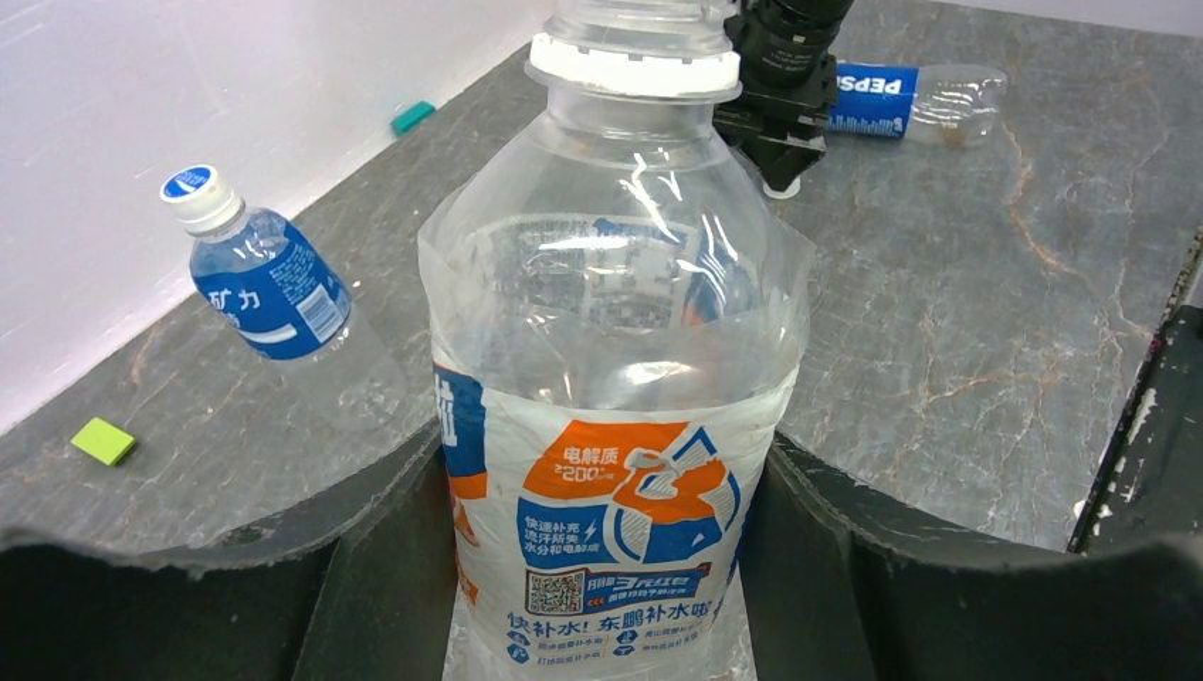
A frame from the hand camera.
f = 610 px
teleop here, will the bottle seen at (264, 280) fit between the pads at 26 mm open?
Nope

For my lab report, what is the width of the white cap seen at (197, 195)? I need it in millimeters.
Roughly 29 mm

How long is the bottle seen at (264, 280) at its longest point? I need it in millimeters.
Roughly 212 mm

